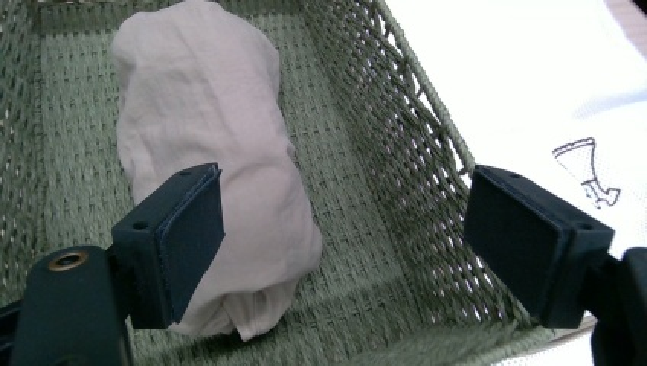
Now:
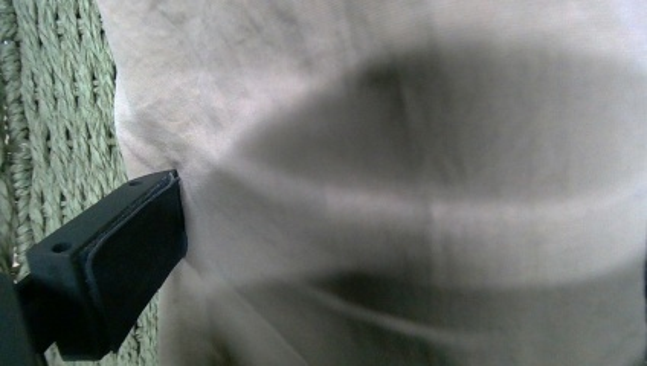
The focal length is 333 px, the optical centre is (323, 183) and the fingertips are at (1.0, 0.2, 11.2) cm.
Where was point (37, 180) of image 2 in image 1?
[50, 194]
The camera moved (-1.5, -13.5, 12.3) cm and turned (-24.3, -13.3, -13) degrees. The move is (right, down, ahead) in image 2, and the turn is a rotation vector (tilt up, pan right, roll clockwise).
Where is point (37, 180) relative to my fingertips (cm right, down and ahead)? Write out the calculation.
In image 1: (50, 194)
Lens distortion: small
With the camera's turn undone = (50, 194) rotated by (24.3, 13.3, 13) degrees = (159, 2)
Parallax in y = 2 - 180 = -178 px
Pixels from centre = 2 - 183 = -181 px
Depth = (focal length × move down - pixels from centre × move ahead) / parallax = (333 × (-13.5) - (-181) × 12.3) / (-178) = (-4495.5 - (-2226.3)) / (-178) = -2269.2 / (-178) = 12.7 cm
Right of the camera ≈ -11.1 cm
Down from the camera ≈ -0.1 cm
Offset = (right, down, depth) - fingertips = (-11.1, -0.1, 12.7) - (1.0, 0.2, 11.2) = (-12.1, -0.3, 1.5) cm
Between the fingers? no
